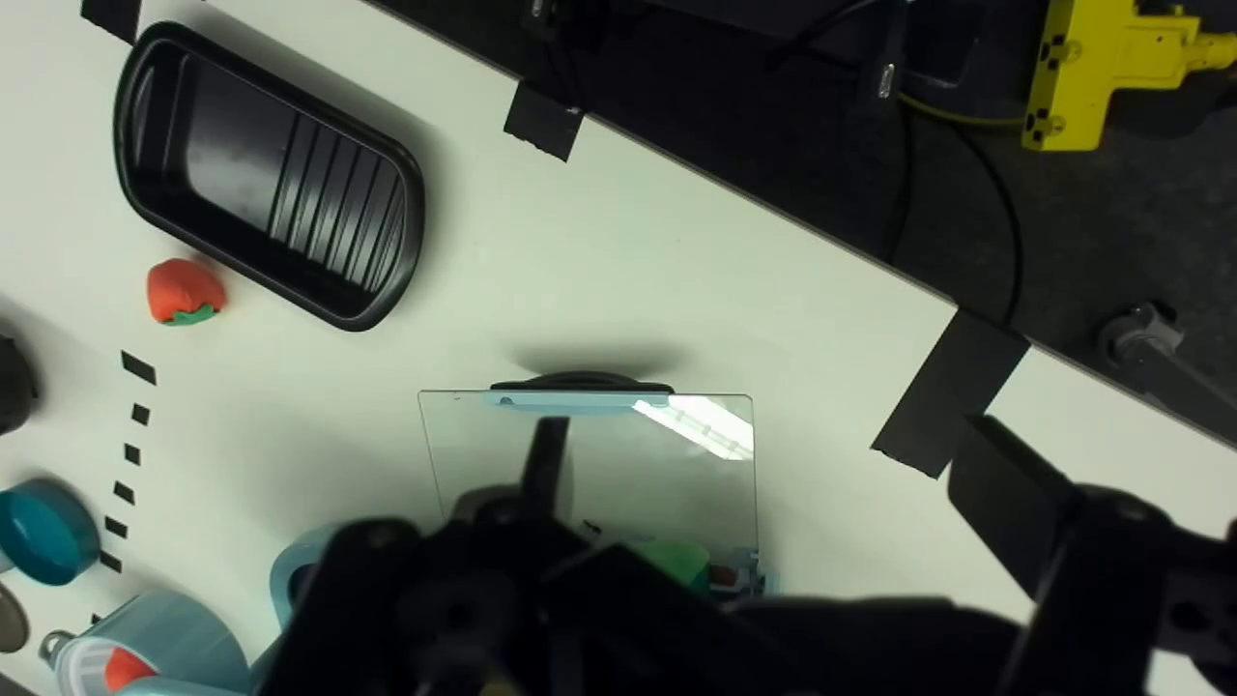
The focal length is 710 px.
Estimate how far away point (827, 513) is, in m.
0.525
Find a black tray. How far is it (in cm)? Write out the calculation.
Location: (281, 187)
Edges: (117, 98), (416, 260)
Span in pixels = √((416 - 117)² + (260 - 98)²) = 340 px
Real span ≈ 25.3 cm
Depth = focal length × real span / span in pixels = 710 × 25.3 / 340 = 52.8 cm
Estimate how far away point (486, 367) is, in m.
0.561
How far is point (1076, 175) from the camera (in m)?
1.118
